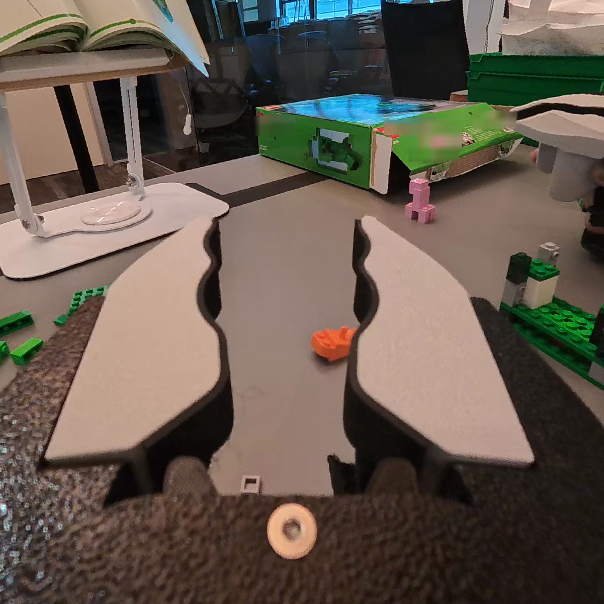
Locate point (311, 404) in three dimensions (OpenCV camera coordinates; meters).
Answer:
(0.004, 0.050, 0.219)

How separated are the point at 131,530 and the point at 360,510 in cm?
2.8

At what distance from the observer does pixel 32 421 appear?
6.7cm

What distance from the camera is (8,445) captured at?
0.211ft

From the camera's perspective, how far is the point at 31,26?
9.40 inches

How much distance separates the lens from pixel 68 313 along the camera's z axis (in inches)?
11.41

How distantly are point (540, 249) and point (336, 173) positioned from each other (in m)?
0.32

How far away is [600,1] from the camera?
1.523 feet

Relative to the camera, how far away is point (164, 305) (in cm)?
8.9

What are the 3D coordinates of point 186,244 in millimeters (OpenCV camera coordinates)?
(-32, -17, 108)

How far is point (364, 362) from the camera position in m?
0.08

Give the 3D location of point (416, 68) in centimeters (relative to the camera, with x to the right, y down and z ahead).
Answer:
(39.5, -81.9, 132.4)

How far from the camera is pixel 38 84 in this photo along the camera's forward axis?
30.5 centimetres

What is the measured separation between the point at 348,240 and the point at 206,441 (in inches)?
12.49

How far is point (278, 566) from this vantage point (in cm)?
5.1

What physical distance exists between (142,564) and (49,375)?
0.131 ft
